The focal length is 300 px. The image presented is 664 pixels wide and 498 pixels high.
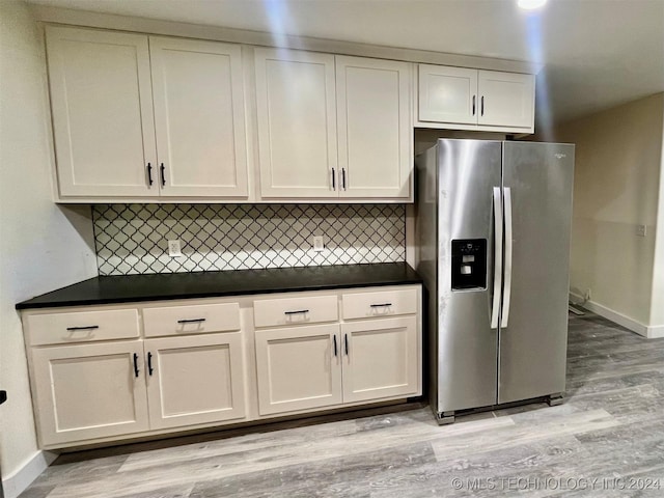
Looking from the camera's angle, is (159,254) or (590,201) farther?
(590,201)

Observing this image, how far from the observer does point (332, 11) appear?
1589 mm

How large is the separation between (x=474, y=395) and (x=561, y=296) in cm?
85

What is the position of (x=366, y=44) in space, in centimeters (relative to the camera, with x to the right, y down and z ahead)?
(22, -128, 191)

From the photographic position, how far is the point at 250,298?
1.75 meters

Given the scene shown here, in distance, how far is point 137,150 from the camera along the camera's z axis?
1.76 meters

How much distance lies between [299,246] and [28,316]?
1.54 meters

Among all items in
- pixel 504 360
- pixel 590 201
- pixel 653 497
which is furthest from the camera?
pixel 590 201

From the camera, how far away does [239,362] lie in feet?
5.80

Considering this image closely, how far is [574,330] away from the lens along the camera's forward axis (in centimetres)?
321

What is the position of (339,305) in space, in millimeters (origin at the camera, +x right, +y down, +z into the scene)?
(47, 344, 1855)

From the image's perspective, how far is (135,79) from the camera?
1.72m

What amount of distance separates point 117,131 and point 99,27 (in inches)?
21.1

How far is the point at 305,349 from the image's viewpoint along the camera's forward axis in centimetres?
185

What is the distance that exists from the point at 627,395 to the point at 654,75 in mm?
2434

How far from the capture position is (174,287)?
1.79 m

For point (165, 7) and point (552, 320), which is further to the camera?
point (552, 320)

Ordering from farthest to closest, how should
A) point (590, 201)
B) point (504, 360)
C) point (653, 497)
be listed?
1. point (590, 201)
2. point (504, 360)
3. point (653, 497)

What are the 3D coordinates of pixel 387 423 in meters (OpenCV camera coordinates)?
(0.35, 1.12, 1.95)

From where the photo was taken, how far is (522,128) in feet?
7.23

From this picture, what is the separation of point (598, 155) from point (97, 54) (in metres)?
4.61

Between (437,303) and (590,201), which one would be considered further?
(590,201)

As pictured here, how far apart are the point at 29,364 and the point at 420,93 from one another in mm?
2724
